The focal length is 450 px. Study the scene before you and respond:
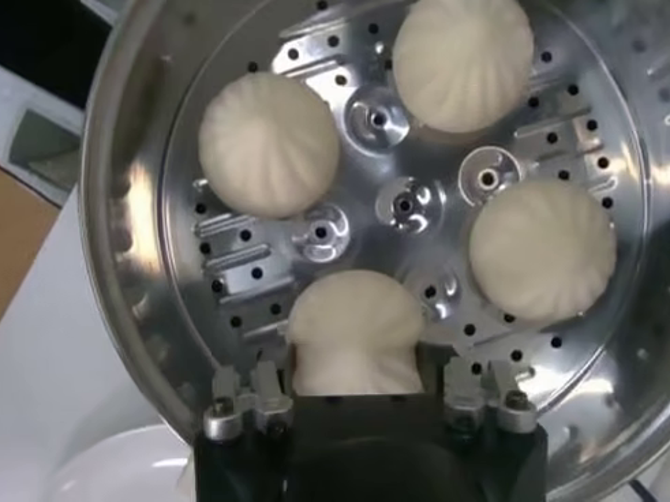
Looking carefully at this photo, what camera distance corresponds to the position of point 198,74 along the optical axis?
25.5 centimetres

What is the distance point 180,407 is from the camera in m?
0.197

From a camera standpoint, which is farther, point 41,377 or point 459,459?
point 41,377

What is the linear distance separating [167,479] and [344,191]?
0.317 m

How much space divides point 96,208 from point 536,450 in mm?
197

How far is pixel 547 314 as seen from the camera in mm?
222

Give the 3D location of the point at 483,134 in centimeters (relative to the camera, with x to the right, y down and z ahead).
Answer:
(8.7, -6.8, 26.2)

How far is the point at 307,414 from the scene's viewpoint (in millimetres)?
159

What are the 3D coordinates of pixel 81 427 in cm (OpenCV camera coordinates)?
(-23.4, 16.3, 41.3)

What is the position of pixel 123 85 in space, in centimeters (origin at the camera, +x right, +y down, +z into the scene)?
(-9.4, -7.4, 20.3)

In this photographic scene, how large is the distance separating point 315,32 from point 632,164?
198mm

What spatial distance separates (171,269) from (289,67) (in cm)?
13.6

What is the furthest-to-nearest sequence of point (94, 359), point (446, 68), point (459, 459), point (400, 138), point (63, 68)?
point (63, 68) → point (94, 359) → point (400, 138) → point (446, 68) → point (459, 459)

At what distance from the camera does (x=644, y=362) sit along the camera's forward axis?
0.720 ft

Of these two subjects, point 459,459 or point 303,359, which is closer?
point 459,459

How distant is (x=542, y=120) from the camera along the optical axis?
264 millimetres

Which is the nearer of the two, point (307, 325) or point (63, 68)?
point (307, 325)

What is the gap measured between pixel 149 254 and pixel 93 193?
0.164ft

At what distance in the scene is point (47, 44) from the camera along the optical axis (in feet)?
2.431

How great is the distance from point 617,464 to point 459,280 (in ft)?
0.376

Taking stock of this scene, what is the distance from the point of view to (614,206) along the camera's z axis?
25.4 cm

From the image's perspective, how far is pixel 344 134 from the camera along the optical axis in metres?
0.264

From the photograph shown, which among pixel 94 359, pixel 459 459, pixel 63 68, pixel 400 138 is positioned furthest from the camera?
pixel 63 68
